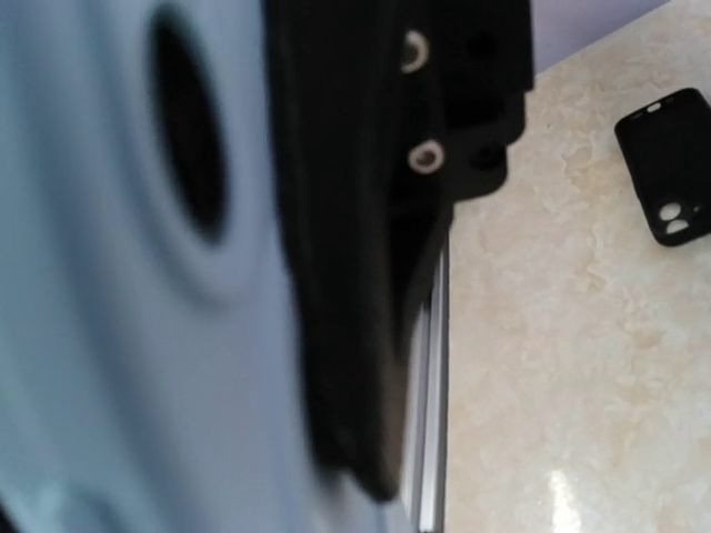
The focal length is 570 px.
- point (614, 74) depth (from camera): 50.0 cm.
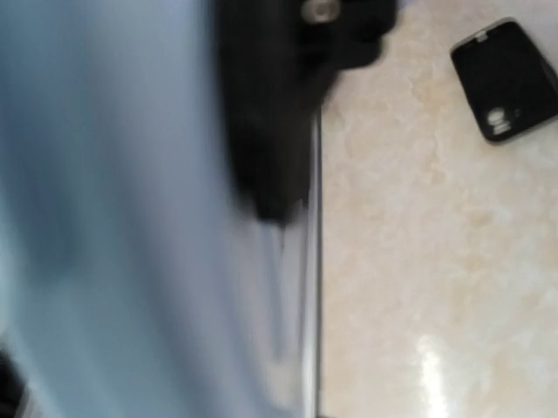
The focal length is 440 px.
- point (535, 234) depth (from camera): 26.8 cm.
